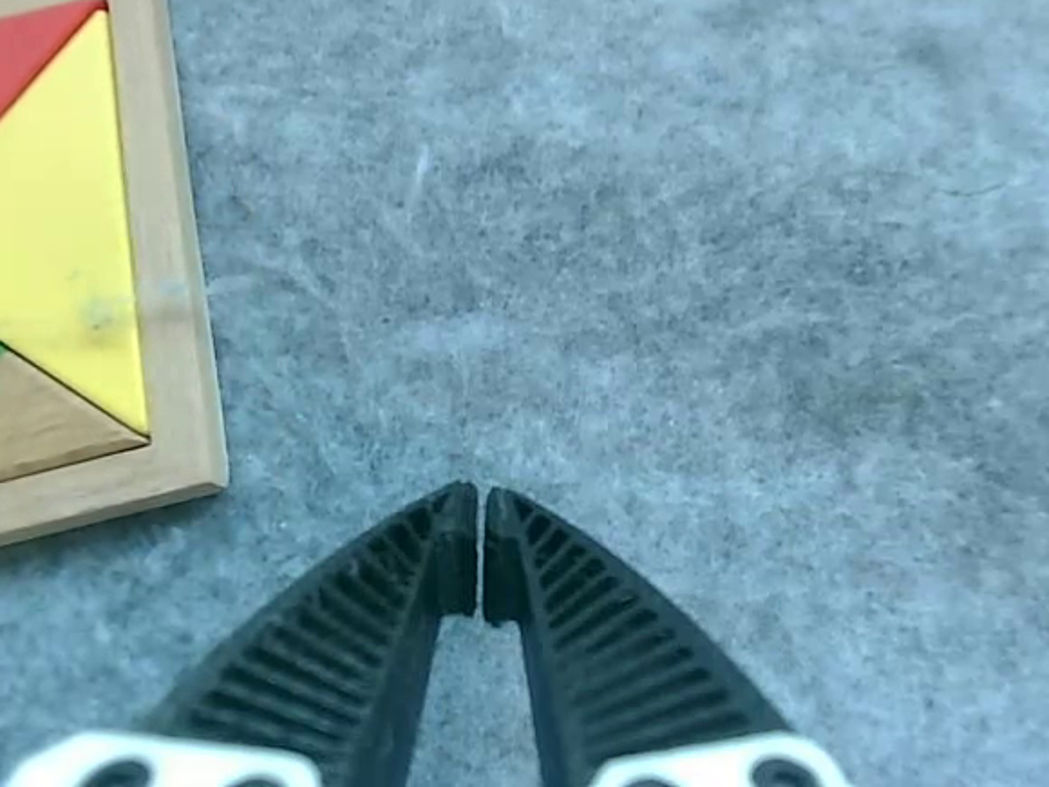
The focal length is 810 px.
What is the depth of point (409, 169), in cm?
16.6
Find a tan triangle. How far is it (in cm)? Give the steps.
Position in the image: (22, 426)
Edge pixels: (7, 351), (37, 472)
Span in pixels = √((37 − 7)² + (472 − 351)²) = 125 px
Real span ≈ 2.4 cm
Depth = focal length × real span / span in pixels = 810 × 2.4 / 125 = 15.6 cm
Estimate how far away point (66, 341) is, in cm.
15.2
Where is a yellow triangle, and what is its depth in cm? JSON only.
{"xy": [29, 257], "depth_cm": 15.7}
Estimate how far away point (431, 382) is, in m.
0.154
